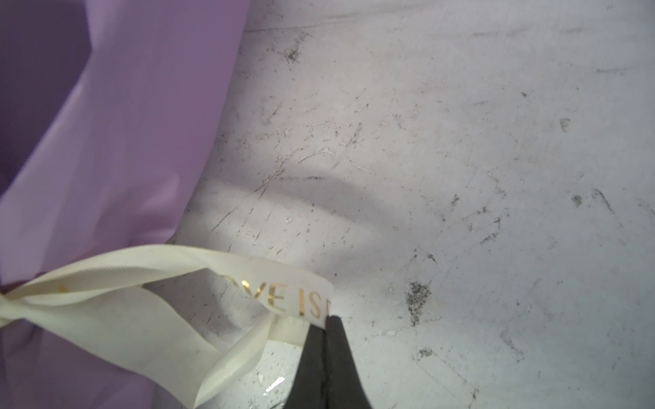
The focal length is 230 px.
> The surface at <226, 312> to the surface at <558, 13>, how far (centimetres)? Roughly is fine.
33
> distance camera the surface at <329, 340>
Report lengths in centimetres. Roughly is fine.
8
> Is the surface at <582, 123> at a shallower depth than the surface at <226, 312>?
no
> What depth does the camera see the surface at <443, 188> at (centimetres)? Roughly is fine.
17
